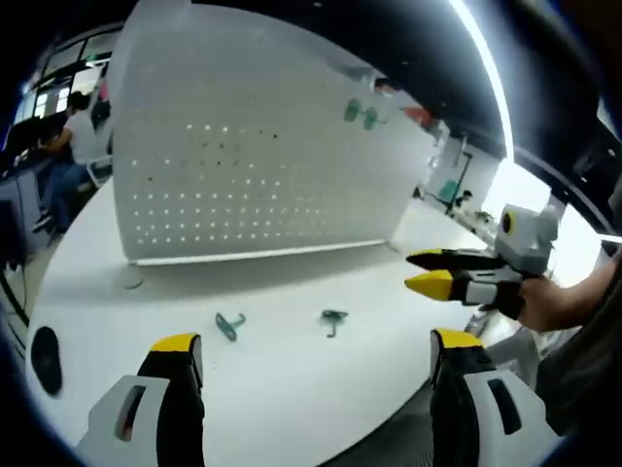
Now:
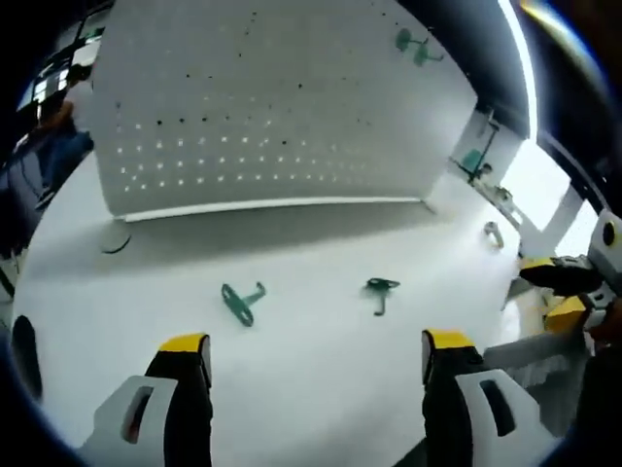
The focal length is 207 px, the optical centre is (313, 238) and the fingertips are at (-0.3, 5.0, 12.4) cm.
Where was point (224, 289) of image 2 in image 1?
[217, 316]
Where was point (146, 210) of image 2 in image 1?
[155, 258]
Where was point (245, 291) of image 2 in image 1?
[232, 319]
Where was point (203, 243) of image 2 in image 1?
[201, 285]
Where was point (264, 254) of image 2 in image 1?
[247, 293]
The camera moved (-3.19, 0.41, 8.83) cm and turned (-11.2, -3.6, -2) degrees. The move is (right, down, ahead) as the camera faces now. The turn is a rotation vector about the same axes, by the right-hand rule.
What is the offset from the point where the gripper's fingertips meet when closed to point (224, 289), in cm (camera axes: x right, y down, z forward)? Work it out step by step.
Same point in image 1: (217, 316)
Lens distortion: too large to triangulate
Depth ≈ 17.2 cm
Right of the camera ≈ -8.2 cm
Down from the camera ≈ 4.7 cm
Offset = (right, down, depth) − fingertips = (-8.2, 4.7, 17.2) − (-0.3, 5.0, 12.4) = (-7.9, -0.3, 4.8) cm
Between the fingers? no
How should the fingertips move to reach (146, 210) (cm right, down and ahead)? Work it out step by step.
Same point in image 1: (155, 258)
Lens distortion: large, but it mostly cancels out here
Without the rotation = (155, 258) rotated by (11.2, 3.6, 2) degrees = (174, 212)
Parallax in x = 174 − 146 = 28 px
Pixels from centre = 174 − 313 = -139 px
Depth = (focal length × move right − pixels from centre × move ahead) / parallax = (207 × (-3.19) − (-139) × 8.83) / 28 = (-660.33 − (-1227.37)) / 28 = 567.04 / 28 = 20.3 cm
Right of the camera ≈ -21.9 cm
Down from the camera ≈ -3.6 cm
Offset = (right, down, depth) − fingertips = (-21.9, -3.6, 20.3) − (-0.3, 5.0, 12.4) = (-21.6, -8.6, 7.9) cm
Between the fingers? no
